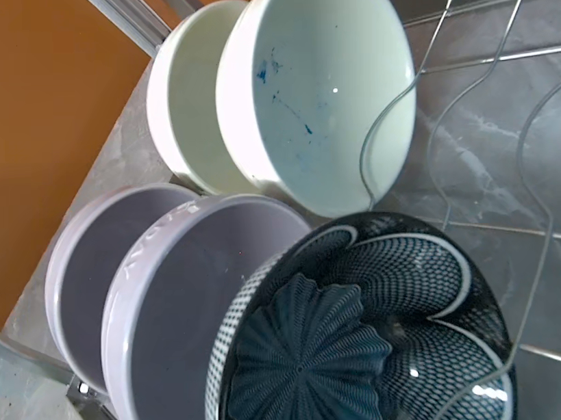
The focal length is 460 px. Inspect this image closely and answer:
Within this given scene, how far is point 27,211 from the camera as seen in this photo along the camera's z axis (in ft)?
2.10

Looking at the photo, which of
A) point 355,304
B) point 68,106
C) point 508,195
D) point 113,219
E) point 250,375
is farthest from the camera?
point 68,106

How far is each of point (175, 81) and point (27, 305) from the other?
0.47m

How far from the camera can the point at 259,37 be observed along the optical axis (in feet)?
0.65

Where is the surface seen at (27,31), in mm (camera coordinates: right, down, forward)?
(-371, -244, 618)

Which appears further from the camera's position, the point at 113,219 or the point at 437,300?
the point at 113,219

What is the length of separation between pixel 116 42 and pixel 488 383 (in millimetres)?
707

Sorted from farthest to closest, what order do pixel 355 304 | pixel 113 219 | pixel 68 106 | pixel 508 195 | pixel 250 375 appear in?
1. pixel 68 106
2. pixel 508 195
3. pixel 113 219
4. pixel 355 304
5. pixel 250 375

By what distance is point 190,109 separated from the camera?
0.26 m

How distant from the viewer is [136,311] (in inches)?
6.31

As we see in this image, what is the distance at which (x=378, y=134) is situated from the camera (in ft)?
0.89

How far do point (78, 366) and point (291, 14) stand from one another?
0.20 metres

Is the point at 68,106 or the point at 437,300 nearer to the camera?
the point at 437,300

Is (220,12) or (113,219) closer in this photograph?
(113,219)

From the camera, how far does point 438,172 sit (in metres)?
0.28

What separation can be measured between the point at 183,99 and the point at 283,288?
5.09 inches

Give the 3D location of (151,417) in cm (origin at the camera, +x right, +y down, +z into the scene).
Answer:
(-5.0, 7.4, 17.0)

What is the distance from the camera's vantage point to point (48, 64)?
2.106 ft

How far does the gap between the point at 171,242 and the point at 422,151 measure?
18.5 centimetres

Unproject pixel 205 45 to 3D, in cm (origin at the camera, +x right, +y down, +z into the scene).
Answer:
(-4.6, -8.9, 26.5)

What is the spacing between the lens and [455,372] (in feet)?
0.61

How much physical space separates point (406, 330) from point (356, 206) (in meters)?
0.07

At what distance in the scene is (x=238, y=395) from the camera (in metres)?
0.17
